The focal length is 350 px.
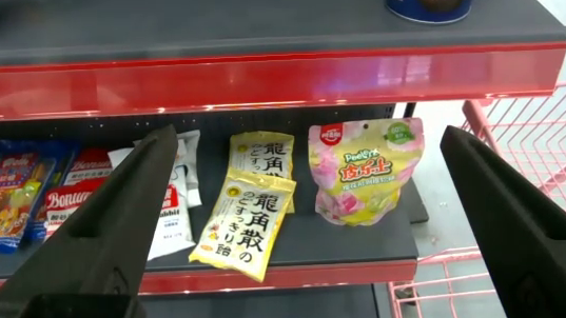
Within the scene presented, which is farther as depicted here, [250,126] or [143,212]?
[250,126]

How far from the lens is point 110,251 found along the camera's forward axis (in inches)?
3.03

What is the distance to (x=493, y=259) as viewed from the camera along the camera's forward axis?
0.097 meters

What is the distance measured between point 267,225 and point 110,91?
1.300 feet

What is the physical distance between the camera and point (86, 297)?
0.064 m

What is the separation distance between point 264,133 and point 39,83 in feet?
1.616

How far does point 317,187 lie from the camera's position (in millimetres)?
669

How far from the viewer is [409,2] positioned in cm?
24.8

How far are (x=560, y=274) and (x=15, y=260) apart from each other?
0.732 meters

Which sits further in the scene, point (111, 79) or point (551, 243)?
point (111, 79)

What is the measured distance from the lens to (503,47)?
0.244 metres

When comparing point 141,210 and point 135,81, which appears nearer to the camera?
point 141,210

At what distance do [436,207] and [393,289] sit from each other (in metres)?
0.406

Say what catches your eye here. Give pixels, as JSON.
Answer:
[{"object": "cart", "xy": [550, 126]}]

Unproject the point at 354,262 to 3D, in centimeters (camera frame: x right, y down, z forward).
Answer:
(11.9, 17.3, 58.0)

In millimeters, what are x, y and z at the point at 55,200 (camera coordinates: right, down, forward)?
(-405, 74, 609)

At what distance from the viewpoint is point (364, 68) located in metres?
0.244

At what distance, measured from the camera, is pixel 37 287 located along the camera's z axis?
0.214 feet
